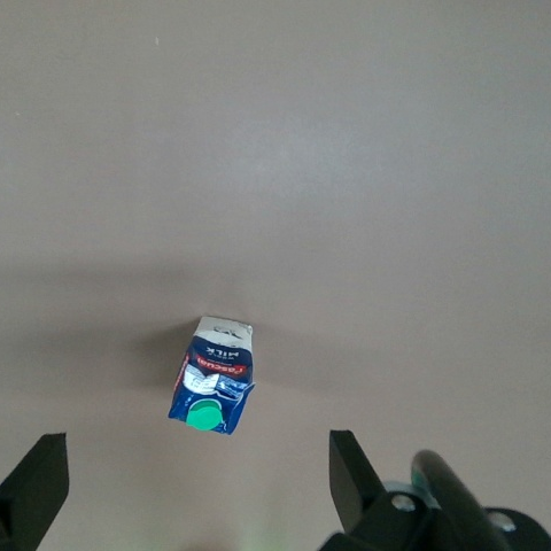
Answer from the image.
Input: How distant is the carton at x=215, y=392 from the gripper fingertips?
Output: roughly 27.3 cm
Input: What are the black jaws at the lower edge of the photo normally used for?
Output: Gripping and holding objects
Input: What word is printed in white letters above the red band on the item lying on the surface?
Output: The word "MILK" is printed above the red band.
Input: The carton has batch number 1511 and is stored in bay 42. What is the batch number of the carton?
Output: The batch number of the carton is 1511.
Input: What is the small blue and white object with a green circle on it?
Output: It is a small milk carton.
